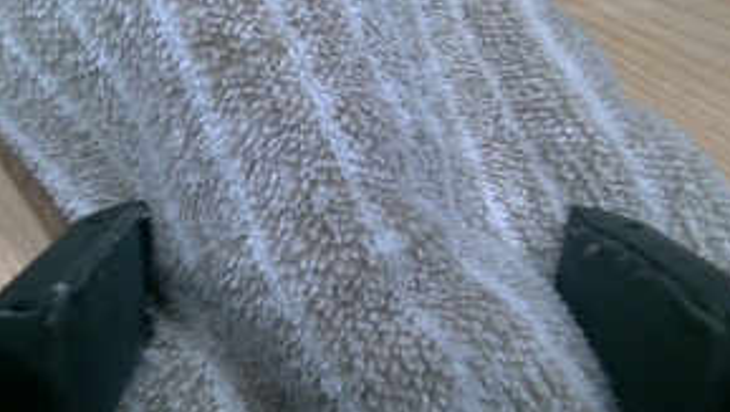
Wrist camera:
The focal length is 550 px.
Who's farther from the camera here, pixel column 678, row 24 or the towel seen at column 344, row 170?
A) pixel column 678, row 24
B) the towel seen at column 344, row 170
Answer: A)
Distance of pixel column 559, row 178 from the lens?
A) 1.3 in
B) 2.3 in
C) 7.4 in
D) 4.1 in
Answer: D)
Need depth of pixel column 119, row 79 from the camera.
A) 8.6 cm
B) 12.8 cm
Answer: A)
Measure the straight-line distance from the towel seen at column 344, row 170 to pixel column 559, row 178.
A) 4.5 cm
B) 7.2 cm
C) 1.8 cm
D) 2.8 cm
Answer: A)
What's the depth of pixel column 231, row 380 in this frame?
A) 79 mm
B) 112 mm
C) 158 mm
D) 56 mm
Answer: A)
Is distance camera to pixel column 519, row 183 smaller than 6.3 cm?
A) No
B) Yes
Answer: A)
